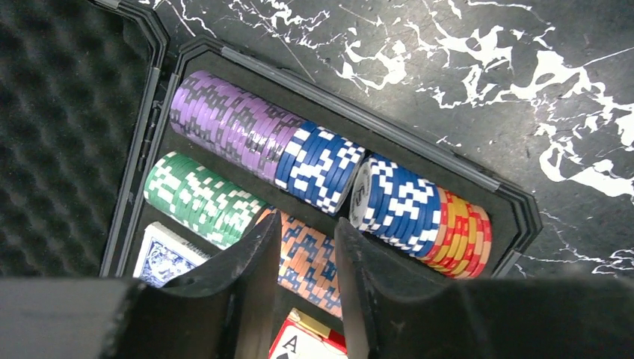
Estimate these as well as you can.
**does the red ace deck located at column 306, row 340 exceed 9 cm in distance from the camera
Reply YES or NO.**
YES.

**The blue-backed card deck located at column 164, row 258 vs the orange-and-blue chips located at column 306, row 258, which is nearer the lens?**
The orange-and-blue chips.

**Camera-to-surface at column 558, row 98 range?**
17.8 cm.

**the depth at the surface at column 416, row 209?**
14.9 cm.

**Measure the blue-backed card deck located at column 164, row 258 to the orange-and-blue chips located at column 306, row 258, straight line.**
10.1 cm.

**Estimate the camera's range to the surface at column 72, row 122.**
20.0 cm.

